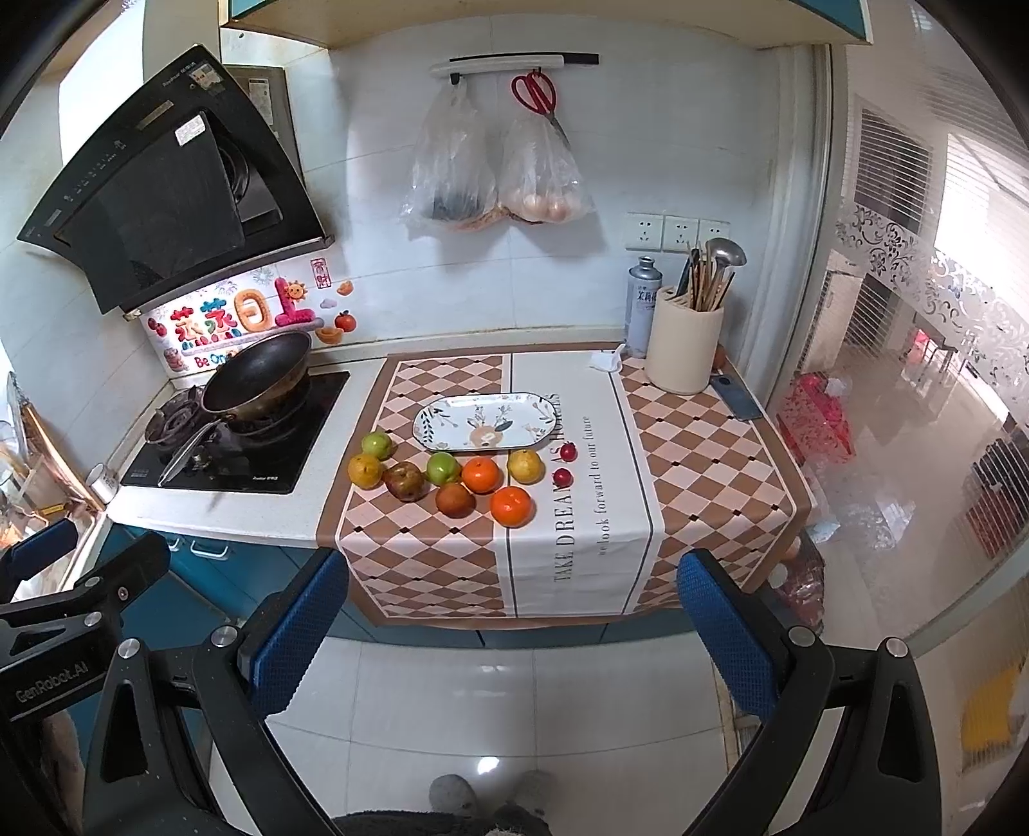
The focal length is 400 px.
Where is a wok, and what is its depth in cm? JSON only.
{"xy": [251, 381], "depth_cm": 85.3}
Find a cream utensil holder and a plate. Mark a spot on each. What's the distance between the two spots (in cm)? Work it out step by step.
Cream utensil holder: at (683, 337), depth ≈ 72.9 cm
Plate: at (516, 419), depth ≈ 78.4 cm
Offset in the image plane ≈ 37.6 cm
Depth offset = 78.4 - 72.9 = 5.5 cm
Total distance = sqrt(offset in the image plane^2 + depth offset^2) = sqrt(37.6^2 + 5.5^2) = 38.0 cm
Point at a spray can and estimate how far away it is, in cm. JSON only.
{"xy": [644, 277], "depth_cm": 79.4}
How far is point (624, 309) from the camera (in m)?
0.94
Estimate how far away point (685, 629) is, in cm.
110.2
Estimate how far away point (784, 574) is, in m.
0.96
